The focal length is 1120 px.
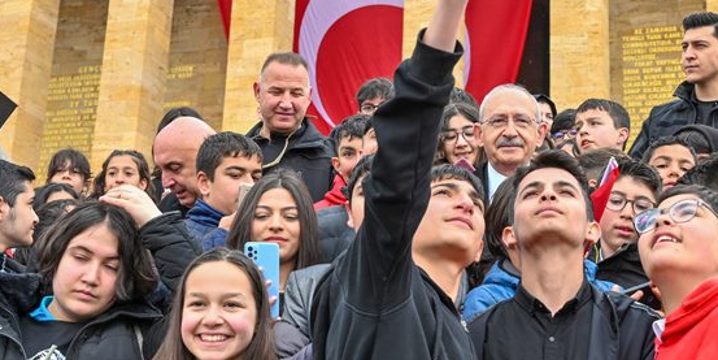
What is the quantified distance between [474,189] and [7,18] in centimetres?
1784

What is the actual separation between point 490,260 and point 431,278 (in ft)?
5.42

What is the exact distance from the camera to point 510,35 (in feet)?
53.4

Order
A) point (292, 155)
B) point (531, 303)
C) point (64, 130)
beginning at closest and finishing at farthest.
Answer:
1. point (531, 303)
2. point (292, 155)
3. point (64, 130)

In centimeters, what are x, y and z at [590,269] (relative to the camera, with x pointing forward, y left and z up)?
(465, -97, -38)

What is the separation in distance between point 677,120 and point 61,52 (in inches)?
685

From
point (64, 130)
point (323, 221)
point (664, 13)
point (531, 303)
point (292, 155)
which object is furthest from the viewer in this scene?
point (64, 130)

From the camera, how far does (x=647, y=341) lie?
3.35 m

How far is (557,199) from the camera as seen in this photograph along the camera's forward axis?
3.48 metres

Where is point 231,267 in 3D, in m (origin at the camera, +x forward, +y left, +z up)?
(3.46, 0.38, -0.26)

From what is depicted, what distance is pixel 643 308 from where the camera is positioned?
11.4ft

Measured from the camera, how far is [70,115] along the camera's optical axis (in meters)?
22.3

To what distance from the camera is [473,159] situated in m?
6.43

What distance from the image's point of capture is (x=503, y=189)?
4.40 meters

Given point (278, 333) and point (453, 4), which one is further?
point (278, 333)

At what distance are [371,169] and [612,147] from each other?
3.99 meters

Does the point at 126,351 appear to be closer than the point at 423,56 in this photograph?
No

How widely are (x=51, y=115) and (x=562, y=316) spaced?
790 inches

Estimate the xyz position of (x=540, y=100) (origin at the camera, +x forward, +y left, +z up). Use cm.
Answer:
(886, -146, 63)

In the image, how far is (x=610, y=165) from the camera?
5054 mm

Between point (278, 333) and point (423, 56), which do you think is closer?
point (423, 56)

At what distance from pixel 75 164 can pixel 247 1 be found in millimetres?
11027

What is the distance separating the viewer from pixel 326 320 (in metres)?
3.18
